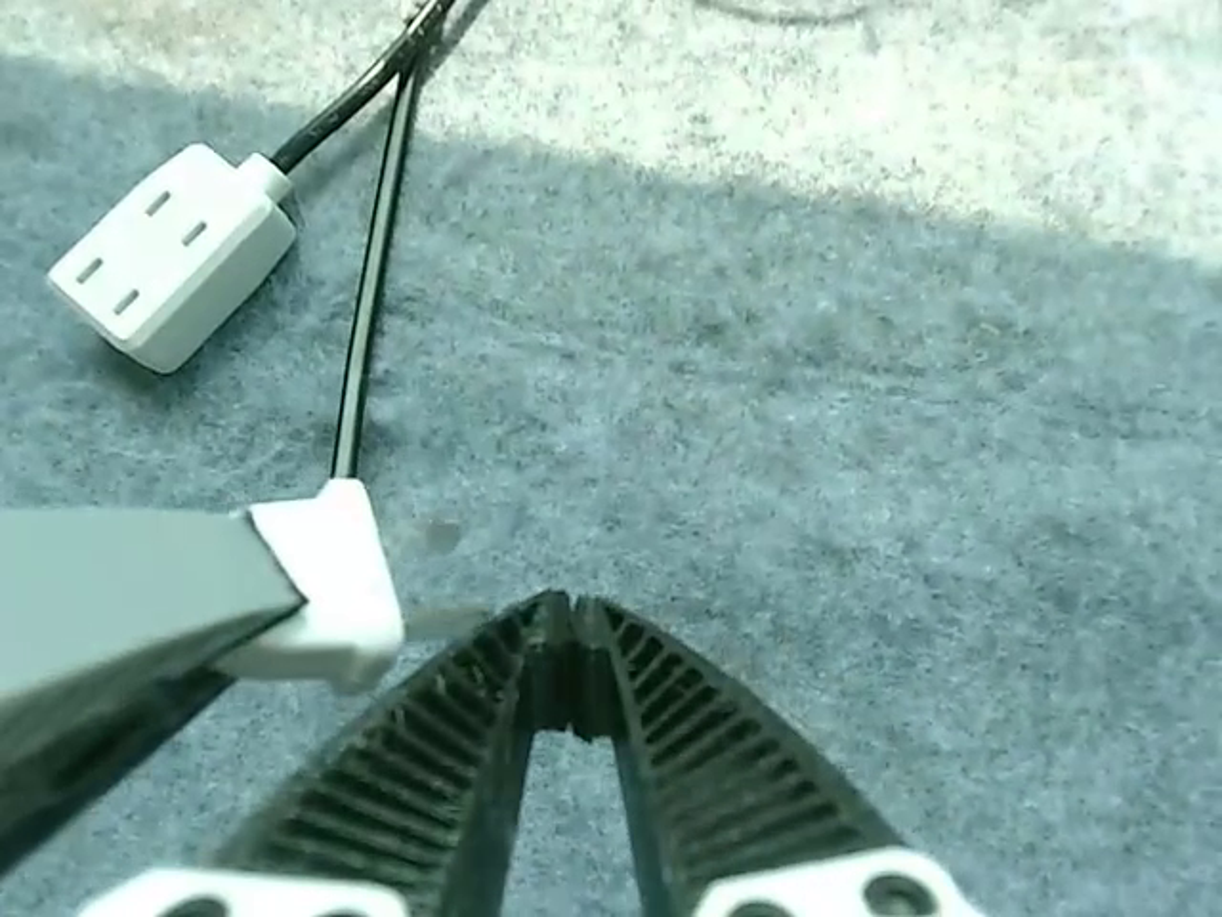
the outlet socket seen at column 172, row 247 depth from viewpoint	19.8 centimeters
the outlet socket seen at column 172, row 247 maximum length	5.6 centimeters
